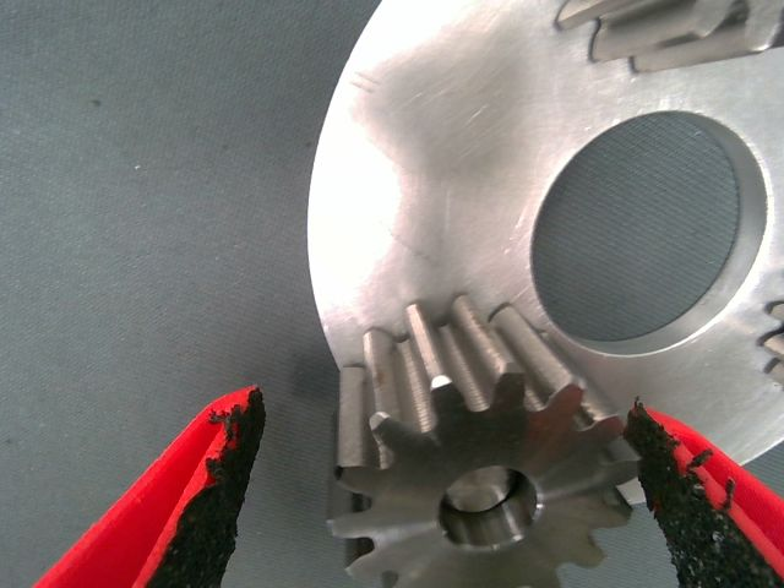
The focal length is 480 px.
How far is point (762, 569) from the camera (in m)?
0.062
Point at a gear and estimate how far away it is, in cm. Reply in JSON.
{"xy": [472, 483], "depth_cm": 8.0}
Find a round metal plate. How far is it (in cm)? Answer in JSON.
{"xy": [467, 103], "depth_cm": 8.6}
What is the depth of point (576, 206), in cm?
10.2
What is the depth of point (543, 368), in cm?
7.6
